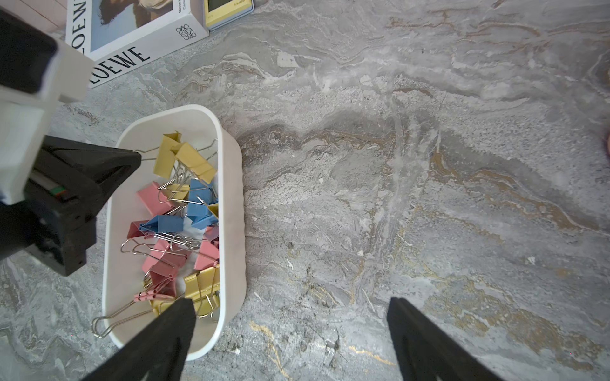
Operator: The pink clip at x=151, y=196 remains still. In the picture, must the yellow calculator travel down or up to get to it?
Robot: Down.
Operator: Would a 0.7 meters advance of the gripper push its fingertips past the spot where they're even with the yellow calculator?
Robot: Yes.
Operator: Will moving the gripper forward by 0.09 meters undershoot the yellow clip at x=187, y=155 at the fingertips?
Robot: Yes.
Operator: In the image, does the yellow clip at x=187, y=155 appear to the left of the gripper?
Robot: Yes.
Operator: Hey, is the pink clip at x=151, y=196 off to the right of your fingertips?
Robot: No.
